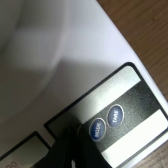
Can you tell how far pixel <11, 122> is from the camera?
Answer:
It's about 3.5 inches away.
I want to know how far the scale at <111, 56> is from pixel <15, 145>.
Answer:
Just about 3.2 inches.
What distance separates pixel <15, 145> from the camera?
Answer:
It's roughly 3.6 inches from the lens.
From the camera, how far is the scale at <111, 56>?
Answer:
3.8 inches.
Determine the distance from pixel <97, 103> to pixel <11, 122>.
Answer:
Approximately 2.1 inches.
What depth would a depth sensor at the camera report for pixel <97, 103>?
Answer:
3.8 inches, roughly.
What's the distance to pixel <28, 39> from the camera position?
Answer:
3.3 inches or so.
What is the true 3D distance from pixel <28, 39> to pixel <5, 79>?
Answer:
Estimated: 1.0 inches.
